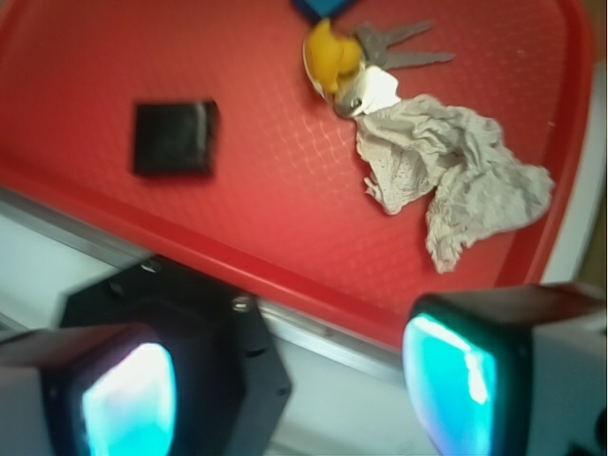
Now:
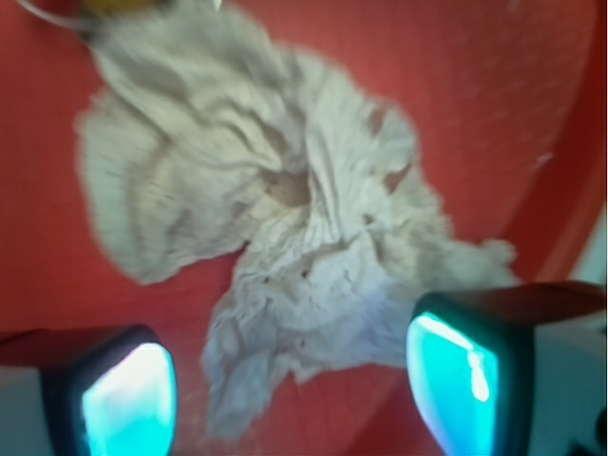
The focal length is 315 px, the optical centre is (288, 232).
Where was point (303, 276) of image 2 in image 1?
[465, 192]
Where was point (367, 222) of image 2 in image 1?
[488, 163]
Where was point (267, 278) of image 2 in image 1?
[449, 198]
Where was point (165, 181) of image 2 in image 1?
[399, 167]
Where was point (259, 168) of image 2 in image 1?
[439, 153]
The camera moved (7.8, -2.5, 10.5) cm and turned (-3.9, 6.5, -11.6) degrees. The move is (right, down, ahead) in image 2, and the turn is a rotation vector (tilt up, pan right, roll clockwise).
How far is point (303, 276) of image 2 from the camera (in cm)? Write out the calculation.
In image 1: (465, 192)
Lens distortion: small
Corrected for the turn = (465, 192) rotated by (3.9, -6.5, 11.6) degrees = (428, 204)
Parallax in x = 428 − 303 = 125 px
Pixels from centre = 428 − 288 = 140 px
Depth = (focal length × move right − pixels from centre × move ahead) ÷ parallax = (315 × 7.8 − 140 × 10.5) ÷ 125 = (2457 − 1470) ÷ 125 = 987 ÷ 125 = 7.9 cm
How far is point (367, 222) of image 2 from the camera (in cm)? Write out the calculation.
In image 1: (488, 163)
Lens distortion: too large to triangulate
Depth by eye ≈ 6.6 cm
